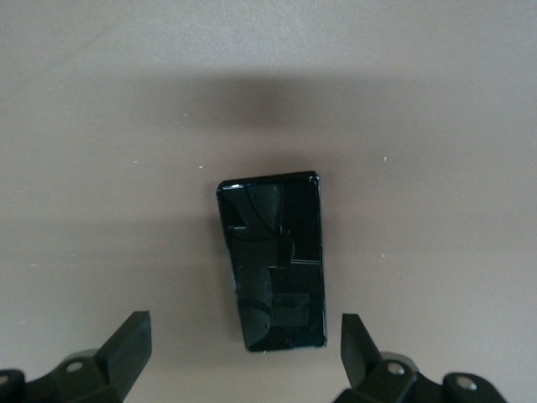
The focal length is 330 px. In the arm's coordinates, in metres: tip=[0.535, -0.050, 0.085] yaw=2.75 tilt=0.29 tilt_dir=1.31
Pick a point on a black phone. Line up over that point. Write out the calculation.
Black phone: at (269, 213)
Going straight down, the gripper lands at: (250, 243)
Gap right in the image ≈ 0.014 m
Gap up in the image ≈ 0.023 m
Image right, in the arm's axes = (cos(yaw), sin(yaw)) = (cos(2.75), sin(2.75)) = (-0.924, 0.382)
Image up, in the arm's axes = (-sin(yaw), cos(yaw)) = (-0.382, -0.924)
Move = gap right · image right + gap up · image up = 0.014 · (-0.924, 0.382) + 0.023 · (-0.382, -0.924) = (-0.022, -0.016) m
New position = tip + move = (0.535, -0.050) + (-0.022, -0.016) = (0.513, -0.066) m
Distance to move = √((-0.022)² + (-0.016)²) = 0.027 m
Lined up before moving (within 0.02 m)? 0.027 ≥ 0.02, so no
